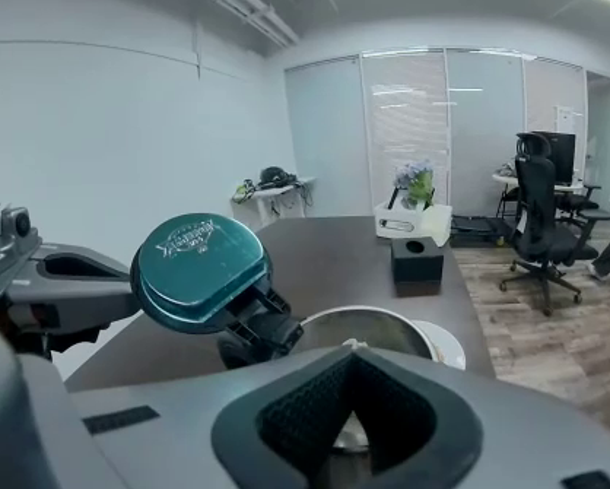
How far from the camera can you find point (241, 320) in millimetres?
139

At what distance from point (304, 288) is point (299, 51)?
3.432 metres

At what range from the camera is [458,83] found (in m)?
1.952

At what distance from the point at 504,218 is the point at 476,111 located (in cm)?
149.1

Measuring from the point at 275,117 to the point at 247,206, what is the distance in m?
1.490

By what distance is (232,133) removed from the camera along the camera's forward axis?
7.871ft

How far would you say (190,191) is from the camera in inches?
78.03

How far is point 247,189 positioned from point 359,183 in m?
1.533

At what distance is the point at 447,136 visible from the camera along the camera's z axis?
2.281 m

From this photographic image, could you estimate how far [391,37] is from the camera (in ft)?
6.647

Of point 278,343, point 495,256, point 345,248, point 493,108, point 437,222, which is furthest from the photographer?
point 493,108

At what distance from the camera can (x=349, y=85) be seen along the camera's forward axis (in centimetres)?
251.7

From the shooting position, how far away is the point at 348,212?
3.233 meters

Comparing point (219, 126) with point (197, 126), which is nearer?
point (197, 126)

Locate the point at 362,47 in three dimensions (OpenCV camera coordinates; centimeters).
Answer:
(60.6, -257.9, 222.6)

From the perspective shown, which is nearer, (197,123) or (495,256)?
(495,256)

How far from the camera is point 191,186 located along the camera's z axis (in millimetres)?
1994

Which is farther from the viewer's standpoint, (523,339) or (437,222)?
(523,339)

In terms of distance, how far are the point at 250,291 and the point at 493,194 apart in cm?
343.6

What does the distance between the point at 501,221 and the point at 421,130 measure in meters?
1.562

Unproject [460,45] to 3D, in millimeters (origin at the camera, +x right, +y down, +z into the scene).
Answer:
(1779, -2551, 1723)

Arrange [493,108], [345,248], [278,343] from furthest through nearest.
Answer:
1. [493,108]
2. [345,248]
3. [278,343]

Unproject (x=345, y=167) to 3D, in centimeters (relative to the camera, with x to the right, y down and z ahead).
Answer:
(53.9, -110.0, 298.4)
